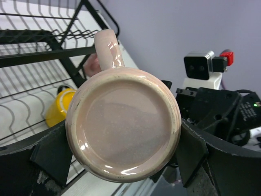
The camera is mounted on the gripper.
breadth of the pink mug seen at [122, 126]: 8 cm
viewer distance to the pink mug seen at [122, 126]: 11 cm
